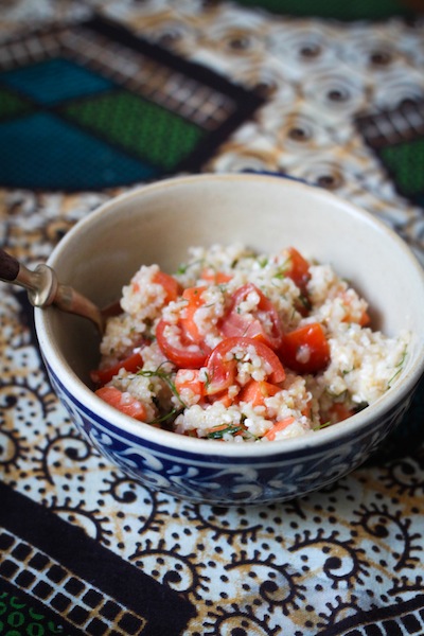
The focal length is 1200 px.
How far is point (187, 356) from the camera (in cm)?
40.9
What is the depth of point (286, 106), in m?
0.589
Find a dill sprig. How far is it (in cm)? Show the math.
Position in the image: (164, 377)
Opposite edges: (140, 369), (186, 404)
Size in the image = √((186 − 140)² + (404 − 369)²) = 58 px
Real size ≈ 2.0 cm
Depth = focal length × real size / size in the image = 1200 × 2.0 / 58 = 41.4 cm
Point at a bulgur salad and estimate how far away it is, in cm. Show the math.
Position in the image: (244, 347)
Opposite edges: (102, 347), (405, 349)
Size in the image = √((405 − 102)² + (349 − 347)²) = 303 px
Real size ≈ 10.5 cm
Depth = focal length × real size / size in the image = 1200 × 10.5 / 303 = 41.6 cm
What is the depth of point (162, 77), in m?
0.606
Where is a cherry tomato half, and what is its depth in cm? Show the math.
Position in the image: (229, 364)
Opposite edges: (207, 369), (277, 356)
Size in the image = √((277 − 207)² + (369 − 356)²) = 71 px
Real size ≈ 2.4 cm
Depth = focal length × real size / size in the image = 1200 × 2.4 / 71 = 40.6 cm
